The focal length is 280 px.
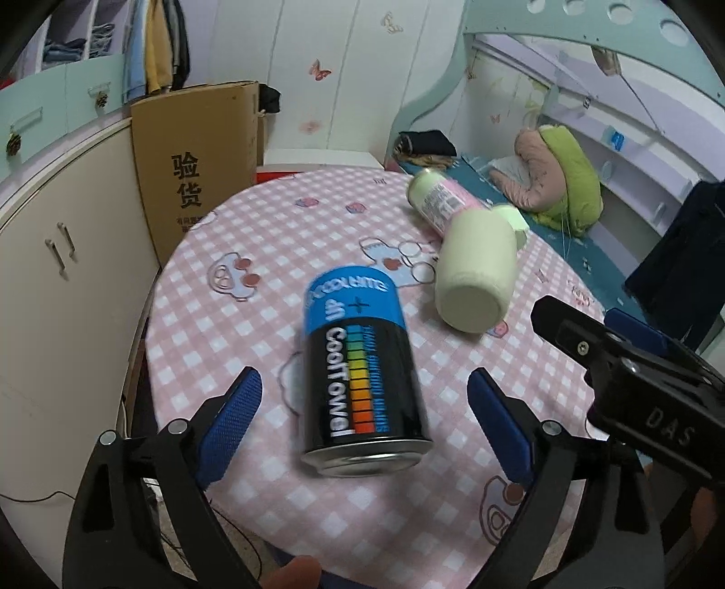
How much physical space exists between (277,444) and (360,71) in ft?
5.771

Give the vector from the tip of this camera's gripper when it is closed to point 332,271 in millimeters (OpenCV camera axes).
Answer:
(-18, -50, 45)

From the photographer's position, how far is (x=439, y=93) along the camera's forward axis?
1.383 metres

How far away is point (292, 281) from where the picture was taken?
25.2 cm

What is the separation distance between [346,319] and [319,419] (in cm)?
5.4

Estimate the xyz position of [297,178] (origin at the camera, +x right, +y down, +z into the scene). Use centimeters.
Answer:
(-10.6, -19.0, 42.0)

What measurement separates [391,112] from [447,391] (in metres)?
1.760

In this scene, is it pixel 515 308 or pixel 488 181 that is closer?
pixel 515 308

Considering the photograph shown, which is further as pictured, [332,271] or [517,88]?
[517,88]

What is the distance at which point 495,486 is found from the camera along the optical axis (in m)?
0.143

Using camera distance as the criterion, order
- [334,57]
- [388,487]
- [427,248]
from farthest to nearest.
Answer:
[334,57] > [427,248] > [388,487]

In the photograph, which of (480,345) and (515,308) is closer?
(480,345)

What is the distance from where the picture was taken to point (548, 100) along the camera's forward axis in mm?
1409

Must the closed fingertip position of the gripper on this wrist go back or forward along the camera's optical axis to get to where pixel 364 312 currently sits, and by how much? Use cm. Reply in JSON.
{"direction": "forward", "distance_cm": 2.0}

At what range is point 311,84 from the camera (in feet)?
4.078

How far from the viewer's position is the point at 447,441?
0.168 metres

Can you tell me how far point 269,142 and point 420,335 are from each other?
165.1cm

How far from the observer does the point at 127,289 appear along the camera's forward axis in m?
0.770

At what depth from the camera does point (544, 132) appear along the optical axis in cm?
119.5

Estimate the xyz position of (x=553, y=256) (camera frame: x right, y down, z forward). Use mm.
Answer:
(331, -67, 400)

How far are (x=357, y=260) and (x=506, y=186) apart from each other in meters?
1.557

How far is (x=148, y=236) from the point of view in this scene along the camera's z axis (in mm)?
929

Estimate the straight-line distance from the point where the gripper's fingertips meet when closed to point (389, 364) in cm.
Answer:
1.3

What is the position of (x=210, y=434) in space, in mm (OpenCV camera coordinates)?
(-47, 43, 70)

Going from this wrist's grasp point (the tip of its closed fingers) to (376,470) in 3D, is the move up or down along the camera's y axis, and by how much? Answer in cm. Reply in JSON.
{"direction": "down", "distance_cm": 5.5}

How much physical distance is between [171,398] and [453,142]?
205.6 centimetres

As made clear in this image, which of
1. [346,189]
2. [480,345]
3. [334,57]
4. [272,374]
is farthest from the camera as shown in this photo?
[334,57]
